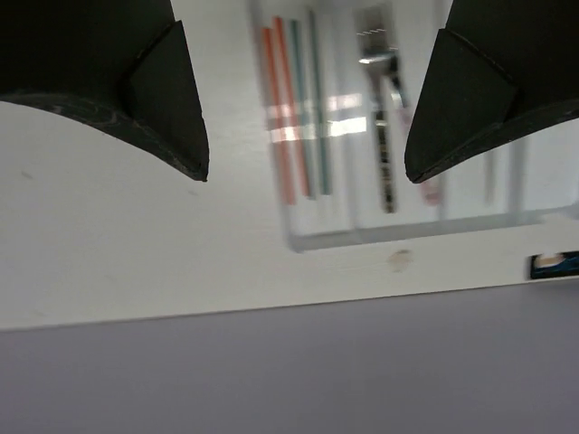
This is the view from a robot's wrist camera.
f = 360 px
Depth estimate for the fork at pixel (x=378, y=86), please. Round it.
37 cm.
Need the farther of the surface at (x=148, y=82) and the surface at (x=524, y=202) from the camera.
The surface at (x=524, y=202).
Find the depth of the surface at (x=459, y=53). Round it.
10 cm.
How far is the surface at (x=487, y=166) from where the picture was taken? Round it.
39 cm.
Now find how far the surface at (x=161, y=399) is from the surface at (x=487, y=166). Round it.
41 cm.
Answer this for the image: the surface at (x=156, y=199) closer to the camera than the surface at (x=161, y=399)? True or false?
False.
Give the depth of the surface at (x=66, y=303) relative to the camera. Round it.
48 cm.
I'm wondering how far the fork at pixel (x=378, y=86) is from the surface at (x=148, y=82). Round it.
32 cm.
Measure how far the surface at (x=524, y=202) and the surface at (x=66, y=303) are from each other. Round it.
60 cm.
